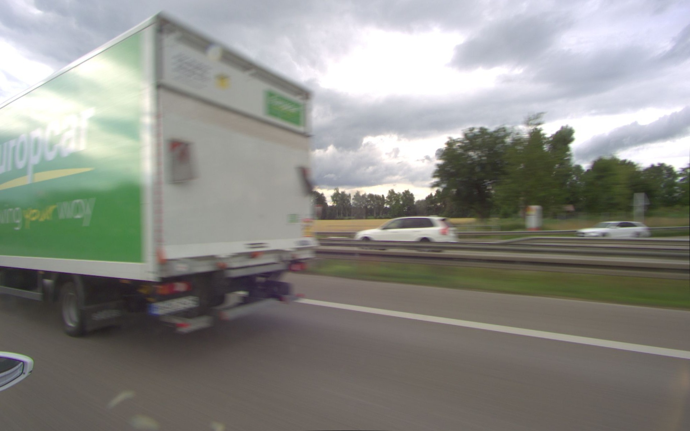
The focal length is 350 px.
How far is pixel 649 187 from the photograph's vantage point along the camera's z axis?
42637 mm

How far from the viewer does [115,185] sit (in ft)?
12.5

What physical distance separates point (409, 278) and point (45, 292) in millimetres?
7508

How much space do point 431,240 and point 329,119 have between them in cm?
1238

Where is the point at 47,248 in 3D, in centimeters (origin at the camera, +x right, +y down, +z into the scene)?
(-396, 34, 470)

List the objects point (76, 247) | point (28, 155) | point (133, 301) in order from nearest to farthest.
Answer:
point (133, 301), point (76, 247), point (28, 155)

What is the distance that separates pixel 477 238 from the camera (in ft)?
104

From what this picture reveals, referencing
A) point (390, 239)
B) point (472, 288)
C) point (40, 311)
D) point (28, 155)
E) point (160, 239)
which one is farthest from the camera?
point (390, 239)

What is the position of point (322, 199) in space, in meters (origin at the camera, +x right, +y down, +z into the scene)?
(-0.27, -0.26, 4.14)

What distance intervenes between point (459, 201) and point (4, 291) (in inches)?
2365

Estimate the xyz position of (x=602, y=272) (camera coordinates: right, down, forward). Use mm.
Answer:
(5215, 986, 7171)

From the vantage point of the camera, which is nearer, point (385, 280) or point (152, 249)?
point (152, 249)

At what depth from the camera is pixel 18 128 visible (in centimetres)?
527

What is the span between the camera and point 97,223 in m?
3.99

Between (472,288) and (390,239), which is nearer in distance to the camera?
(472,288)

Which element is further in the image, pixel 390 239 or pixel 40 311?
pixel 390 239

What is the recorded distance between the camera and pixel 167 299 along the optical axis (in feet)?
14.8

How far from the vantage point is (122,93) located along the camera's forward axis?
12.3 feet

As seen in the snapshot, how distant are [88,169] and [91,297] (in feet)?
5.18

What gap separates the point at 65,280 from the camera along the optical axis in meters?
6.20

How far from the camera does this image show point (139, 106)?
3.55m

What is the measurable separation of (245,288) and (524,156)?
41921 mm

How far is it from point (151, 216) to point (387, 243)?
11748mm
